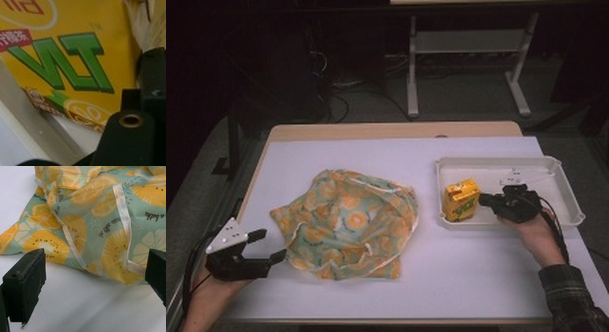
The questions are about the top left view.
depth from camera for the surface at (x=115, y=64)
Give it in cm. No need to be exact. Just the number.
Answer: 8
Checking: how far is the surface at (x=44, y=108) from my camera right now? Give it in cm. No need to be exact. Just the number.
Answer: 17
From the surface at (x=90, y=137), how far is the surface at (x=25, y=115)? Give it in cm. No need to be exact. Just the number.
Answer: 4
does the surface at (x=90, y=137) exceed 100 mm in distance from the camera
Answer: yes
